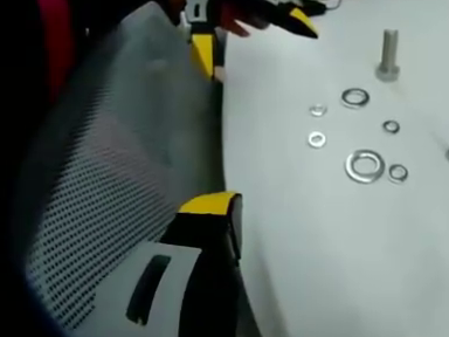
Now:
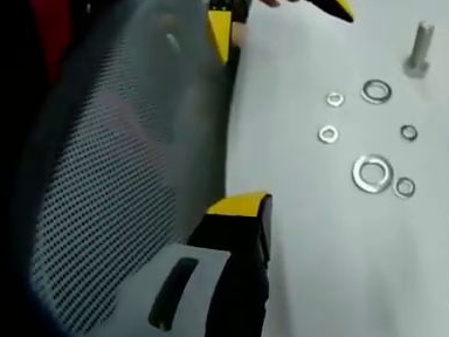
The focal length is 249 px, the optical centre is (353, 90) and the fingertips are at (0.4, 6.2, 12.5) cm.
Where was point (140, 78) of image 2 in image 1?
[134, 103]
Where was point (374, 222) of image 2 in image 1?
[374, 208]
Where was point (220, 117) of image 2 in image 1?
[211, 141]
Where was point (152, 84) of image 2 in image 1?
[145, 108]
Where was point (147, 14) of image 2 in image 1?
[136, 45]
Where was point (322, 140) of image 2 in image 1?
[311, 146]
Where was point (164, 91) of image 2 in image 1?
[157, 115]
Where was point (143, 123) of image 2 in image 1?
[139, 144]
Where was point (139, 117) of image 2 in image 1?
[135, 139]
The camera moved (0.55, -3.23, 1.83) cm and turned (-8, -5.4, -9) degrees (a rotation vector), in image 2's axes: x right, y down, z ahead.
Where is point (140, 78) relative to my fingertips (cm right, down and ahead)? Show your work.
Match in image 1: (134, 103)
Lens distortion: too large to triangulate
Depth by eye ≈ 15.6 cm
Right of the camera ≈ -18.3 cm
Down from the camera ≈ -1.0 cm
From the fingertips = (right, down, depth) - fingertips = (-18.3, -1.0, 15.6) - (0.4, 6.2, 12.5) = (-18.7, -7.2, 3.1) cm
Would closing now pinch that exact spot? no
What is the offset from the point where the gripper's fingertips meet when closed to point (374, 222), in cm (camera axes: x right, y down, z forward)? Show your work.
Match in image 1: (374, 208)
Lens distortion: too large to triangulate
Depth by eye ≈ 17.7 cm
Right of the camera ≈ 1.7 cm
Down from the camera ≈ 10.5 cm
From the fingertips = (right, down, depth) - fingertips = (1.7, 10.5, 17.7) - (0.4, 6.2, 12.5) = (1.3, 4.3, 5.2) cm
Would closing now pinch that exact spot? no
